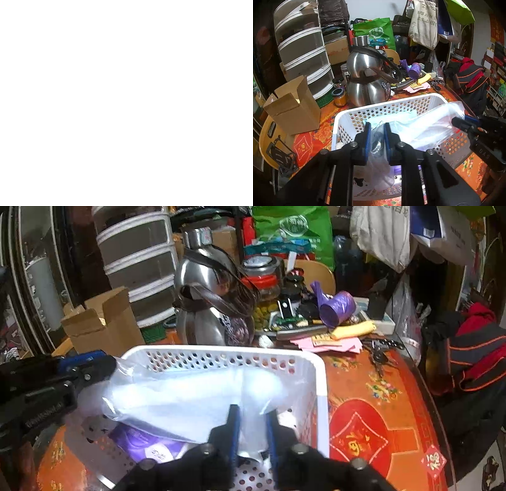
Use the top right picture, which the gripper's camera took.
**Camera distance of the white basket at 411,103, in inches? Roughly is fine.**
10 inches.

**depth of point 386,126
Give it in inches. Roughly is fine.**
4 inches.

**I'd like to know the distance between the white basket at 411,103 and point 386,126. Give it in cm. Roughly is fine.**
17 centimeters.

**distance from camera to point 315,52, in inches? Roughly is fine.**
12 inches.

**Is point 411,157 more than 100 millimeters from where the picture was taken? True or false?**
False.

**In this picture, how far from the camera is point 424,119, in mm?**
151 millimeters.

